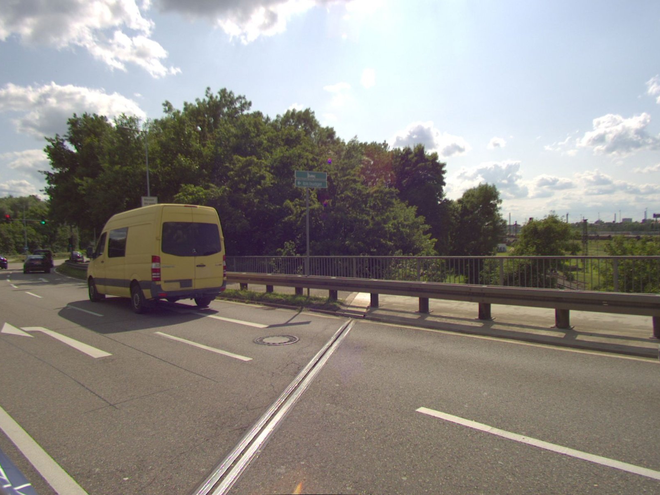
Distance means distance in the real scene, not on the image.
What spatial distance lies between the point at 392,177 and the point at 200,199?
40229mm

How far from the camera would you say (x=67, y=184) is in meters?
35.0

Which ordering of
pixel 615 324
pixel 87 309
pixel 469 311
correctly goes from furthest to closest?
pixel 87 309 > pixel 469 311 > pixel 615 324

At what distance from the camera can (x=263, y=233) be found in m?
21.9

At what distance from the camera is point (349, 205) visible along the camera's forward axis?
1925 centimetres

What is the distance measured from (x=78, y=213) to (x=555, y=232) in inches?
1557

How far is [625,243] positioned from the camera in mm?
20517

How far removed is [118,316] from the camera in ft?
33.4

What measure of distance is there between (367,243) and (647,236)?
14.0 meters

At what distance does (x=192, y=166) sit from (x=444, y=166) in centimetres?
3980

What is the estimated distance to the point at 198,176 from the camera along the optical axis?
23629 mm

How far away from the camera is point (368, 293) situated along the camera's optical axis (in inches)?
374

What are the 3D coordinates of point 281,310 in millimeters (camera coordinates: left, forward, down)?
(1285, 10840, 1617)

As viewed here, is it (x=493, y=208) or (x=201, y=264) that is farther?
(x=493, y=208)

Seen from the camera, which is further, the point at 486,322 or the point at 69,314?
the point at 69,314

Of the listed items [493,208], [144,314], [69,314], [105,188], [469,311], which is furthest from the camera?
[493,208]

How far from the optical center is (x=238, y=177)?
2124 cm

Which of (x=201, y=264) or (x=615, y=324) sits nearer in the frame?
(x=615, y=324)

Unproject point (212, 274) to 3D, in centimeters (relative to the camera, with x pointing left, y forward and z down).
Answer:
(276, 959, 63)

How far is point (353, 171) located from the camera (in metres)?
24.3

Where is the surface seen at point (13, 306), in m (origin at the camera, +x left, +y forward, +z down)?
(9.87, 12.51, 1.78)

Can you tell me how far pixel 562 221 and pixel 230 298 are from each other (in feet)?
119

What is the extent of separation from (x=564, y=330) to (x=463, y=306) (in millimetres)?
2752
